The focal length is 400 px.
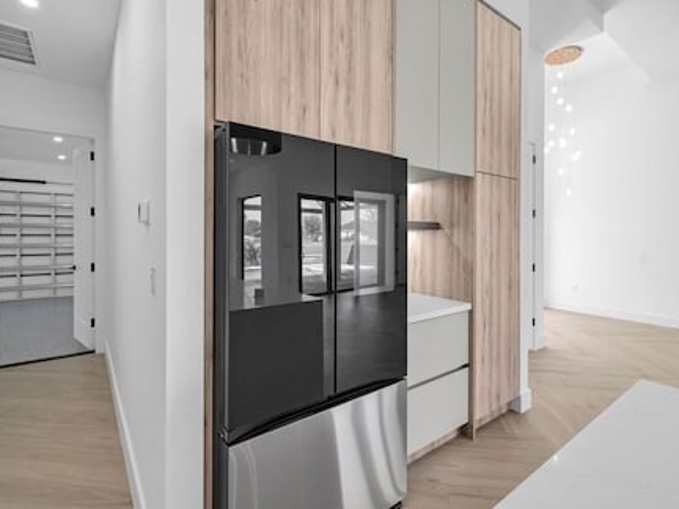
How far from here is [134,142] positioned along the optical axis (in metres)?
2.19

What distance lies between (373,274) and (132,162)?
1519 millimetres

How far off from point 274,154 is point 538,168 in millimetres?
4052

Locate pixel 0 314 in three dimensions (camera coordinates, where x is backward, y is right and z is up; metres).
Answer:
(-6.80, -5.43, -0.95)

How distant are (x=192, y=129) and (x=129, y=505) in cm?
190

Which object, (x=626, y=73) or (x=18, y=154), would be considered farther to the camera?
(x=18, y=154)

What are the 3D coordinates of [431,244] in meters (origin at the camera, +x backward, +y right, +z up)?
(-2.70, 0.64, 0.08)

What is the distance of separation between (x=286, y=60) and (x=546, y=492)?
158 centimetres

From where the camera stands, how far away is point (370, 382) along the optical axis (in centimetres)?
176

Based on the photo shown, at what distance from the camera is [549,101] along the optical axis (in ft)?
20.9

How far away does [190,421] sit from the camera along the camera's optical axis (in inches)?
56.0

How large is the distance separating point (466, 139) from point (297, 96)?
1231 millimetres

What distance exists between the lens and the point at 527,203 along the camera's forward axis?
9.63ft

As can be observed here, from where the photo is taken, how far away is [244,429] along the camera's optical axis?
1.37 meters

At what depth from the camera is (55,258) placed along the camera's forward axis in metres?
8.60

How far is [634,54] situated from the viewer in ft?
14.6

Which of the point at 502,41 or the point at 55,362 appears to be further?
the point at 55,362

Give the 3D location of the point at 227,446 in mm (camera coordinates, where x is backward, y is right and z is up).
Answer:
(-1360, -361, -624)

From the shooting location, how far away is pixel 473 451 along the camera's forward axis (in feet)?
7.94

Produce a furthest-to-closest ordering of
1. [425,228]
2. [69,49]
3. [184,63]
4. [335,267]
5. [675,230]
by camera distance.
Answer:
[675,230] → [69,49] → [425,228] → [335,267] → [184,63]

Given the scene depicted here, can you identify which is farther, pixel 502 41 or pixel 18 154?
pixel 18 154

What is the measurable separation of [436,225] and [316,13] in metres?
1.46

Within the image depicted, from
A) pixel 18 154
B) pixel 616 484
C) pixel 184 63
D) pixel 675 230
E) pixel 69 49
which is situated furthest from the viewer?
pixel 18 154
